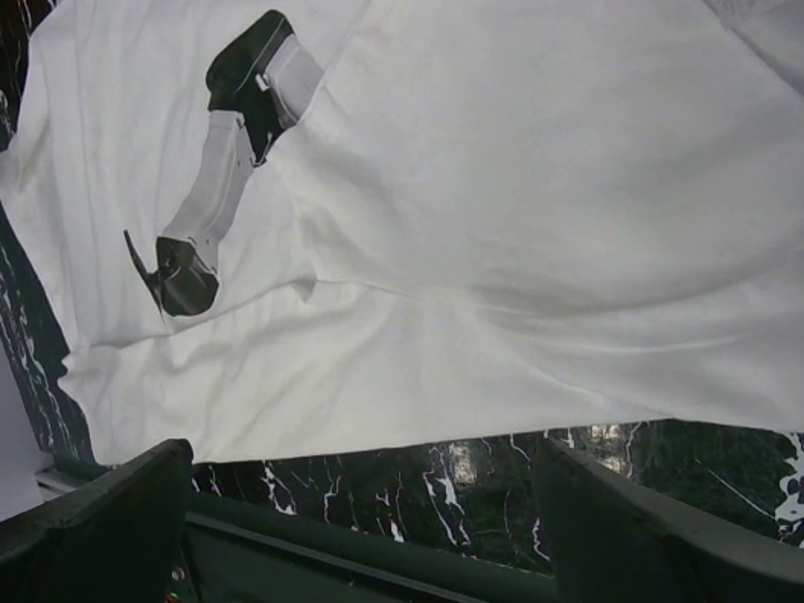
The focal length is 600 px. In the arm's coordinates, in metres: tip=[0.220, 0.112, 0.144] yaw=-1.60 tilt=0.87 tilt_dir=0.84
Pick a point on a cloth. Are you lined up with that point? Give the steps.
Cloth: at (535, 213)
Going straight down, the gripper lands at: (581, 334)
Error right in the image: about -0.024 m
Error up in the image: about 0.046 m
Image right, in the arm's axes = (cos(yaw), sin(yaw)) = (cos(-1.60), sin(-1.60)) = (-0.029, -1.000)
Image up, in the arm's axes = (-sin(yaw), cos(yaw)) = (1.000, -0.029)
Move = error right * image right + error up * image up = -0.024 * (-0.029, -1.000) + 0.046 * (1.000, -0.029) = (0.047, 0.023) m
Goal = tip + move = (0.220, 0.112) + (0.047, 0.023) = (0.267, 0.135) m
Length of the move = sqrt(0.047^2 + 0.023^2) = 0.052 m
Lined up (within 0.02 m)? 0.052 >= 0.02, so no
